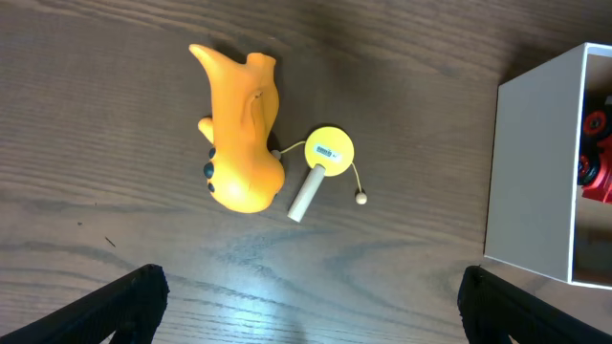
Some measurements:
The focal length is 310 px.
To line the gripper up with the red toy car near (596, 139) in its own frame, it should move 10 in to the right and 1 in down.
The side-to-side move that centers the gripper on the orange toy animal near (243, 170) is 2 in to the left.
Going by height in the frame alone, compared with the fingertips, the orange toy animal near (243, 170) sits higher.
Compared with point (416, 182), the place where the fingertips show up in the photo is lower.
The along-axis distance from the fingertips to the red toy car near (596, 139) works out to 8 in.
